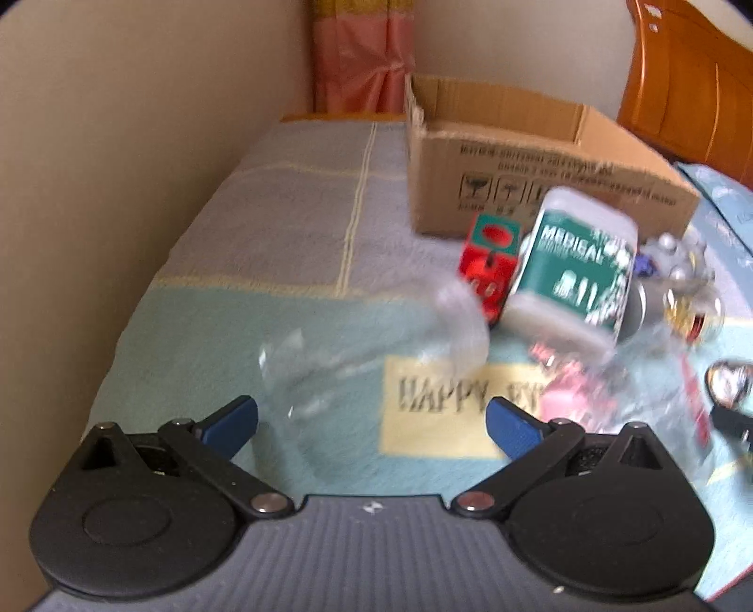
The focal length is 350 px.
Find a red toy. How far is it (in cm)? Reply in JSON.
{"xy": [489, 263], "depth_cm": 15.7}
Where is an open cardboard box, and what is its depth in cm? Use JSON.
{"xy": [540, 179], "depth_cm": 19.5}
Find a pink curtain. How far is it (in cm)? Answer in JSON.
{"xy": [362, 56], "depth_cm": 60.1}
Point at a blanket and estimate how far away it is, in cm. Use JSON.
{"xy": [264, 226], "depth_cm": 24.1}
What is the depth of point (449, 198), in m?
0.212
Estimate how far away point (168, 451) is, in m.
0.079
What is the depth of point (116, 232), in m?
0.224
